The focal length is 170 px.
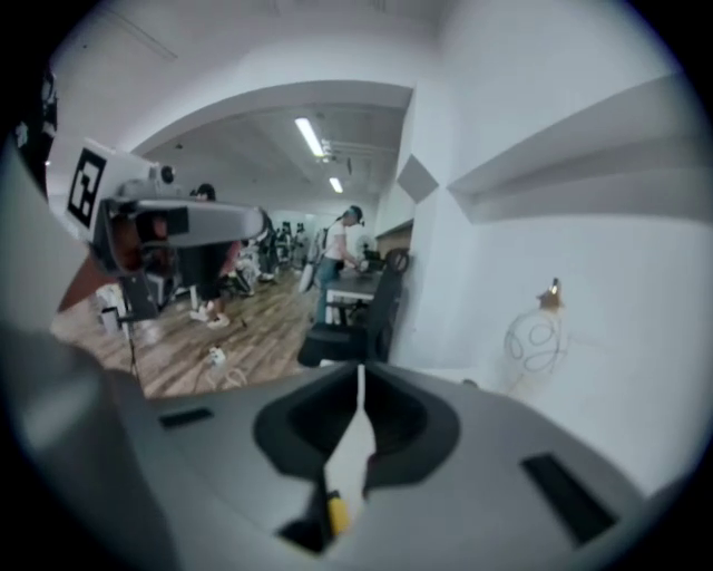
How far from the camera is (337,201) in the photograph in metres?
5.52

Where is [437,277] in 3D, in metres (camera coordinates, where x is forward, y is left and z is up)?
(0.788, -0.386, 0.020)

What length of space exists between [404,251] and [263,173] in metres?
6.26

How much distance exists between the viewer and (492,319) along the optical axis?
0.53 metres

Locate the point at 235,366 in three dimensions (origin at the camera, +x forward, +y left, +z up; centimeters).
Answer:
(126.3, 116.5, -80.1)

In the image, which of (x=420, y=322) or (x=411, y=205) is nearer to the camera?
(x=420, y=322)

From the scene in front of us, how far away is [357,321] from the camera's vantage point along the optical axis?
8.561 ft

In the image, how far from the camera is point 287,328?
7.012ft

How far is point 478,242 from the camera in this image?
26.09 inches

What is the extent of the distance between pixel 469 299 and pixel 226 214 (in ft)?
2.84

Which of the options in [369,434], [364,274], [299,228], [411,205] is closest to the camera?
[369,434]

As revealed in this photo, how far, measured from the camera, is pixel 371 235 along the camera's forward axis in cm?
582.6

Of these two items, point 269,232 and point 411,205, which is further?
point 269,232

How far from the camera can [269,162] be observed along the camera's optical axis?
3828 millimetres

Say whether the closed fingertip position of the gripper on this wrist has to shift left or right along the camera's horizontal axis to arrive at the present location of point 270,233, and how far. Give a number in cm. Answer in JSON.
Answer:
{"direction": "left", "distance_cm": 201.7}

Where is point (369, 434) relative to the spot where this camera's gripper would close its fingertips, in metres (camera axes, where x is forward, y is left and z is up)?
(0.212, -0.030, -0.315)

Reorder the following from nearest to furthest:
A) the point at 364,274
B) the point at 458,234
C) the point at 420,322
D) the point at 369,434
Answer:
the point at 369,434 → the point at 458,234 → the point at 420,322 → the point at 364,274

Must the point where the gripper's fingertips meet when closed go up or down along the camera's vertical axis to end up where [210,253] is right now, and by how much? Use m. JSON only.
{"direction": "up", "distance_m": 0.078}

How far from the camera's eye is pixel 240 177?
480.8 centimetres

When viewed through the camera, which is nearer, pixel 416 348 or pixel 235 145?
pixel 416 348

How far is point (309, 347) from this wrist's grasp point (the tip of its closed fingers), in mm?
1114

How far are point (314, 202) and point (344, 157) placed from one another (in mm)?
2851

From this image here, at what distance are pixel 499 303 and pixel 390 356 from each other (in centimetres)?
95.2

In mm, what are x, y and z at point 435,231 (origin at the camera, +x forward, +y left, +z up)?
(742, -360, 237)

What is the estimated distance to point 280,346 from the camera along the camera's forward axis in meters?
1.74

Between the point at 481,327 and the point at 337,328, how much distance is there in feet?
3.19

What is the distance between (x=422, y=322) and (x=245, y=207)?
35.36 inches
